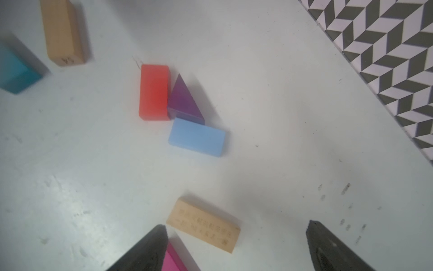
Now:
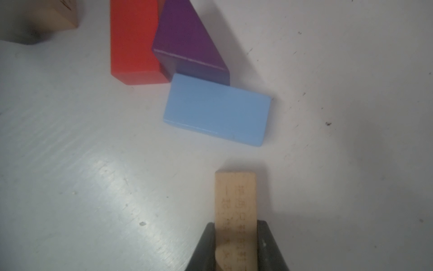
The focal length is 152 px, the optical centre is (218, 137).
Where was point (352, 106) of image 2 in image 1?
[269, 137]
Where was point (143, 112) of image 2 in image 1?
[153, 136]
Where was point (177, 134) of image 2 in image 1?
[173, 150]
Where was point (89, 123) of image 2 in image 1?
[118, 142]
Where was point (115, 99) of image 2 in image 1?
[136, 128]
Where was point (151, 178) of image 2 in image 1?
[156, 175]
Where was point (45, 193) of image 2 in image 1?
[85, 185]
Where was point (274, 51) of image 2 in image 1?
[228, 106]
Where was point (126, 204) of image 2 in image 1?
[140, 191]
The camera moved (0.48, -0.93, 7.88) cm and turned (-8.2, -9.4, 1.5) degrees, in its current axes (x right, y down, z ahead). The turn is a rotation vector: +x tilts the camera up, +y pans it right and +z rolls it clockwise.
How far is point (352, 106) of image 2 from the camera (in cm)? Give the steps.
Same point in image 1: (269, 137)
Lens distortion: small
Without the rotation = (269, 137) rotated by (8.2, 9.4, -1.5) degrees = (299, 112)
Shift in x = 299 − 352 = -53 px
Pixels from centre = 299 − 218 = 81 px
Depth = (focal length × move right − pixels from centre × move ahead) / shift = (152 × 0.48 − 81 × 7.88) / (-53) = (72.96 − 638.28) / (-53) = -565.32 / (-53) = 10.7 cm
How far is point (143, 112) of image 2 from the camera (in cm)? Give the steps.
Same point in image 1: (153, 136)
Lens distortion: small
Without the rotation = (153, 136) rotated by (8.2, 9.4, -1.5) degrees = (180, 116)
Shift in x = 180 − 143 = 37 px
Pixels from centre = 180 − 218 = -38 px
Depth = (focal length × move right − pixels from centre × move ahead) / shift = (152 × 0.48 − (-38) × 7.88) / 37 = (72.96 − (-299.44)) / 37 = 372.4 / 37 = 10.1 cm
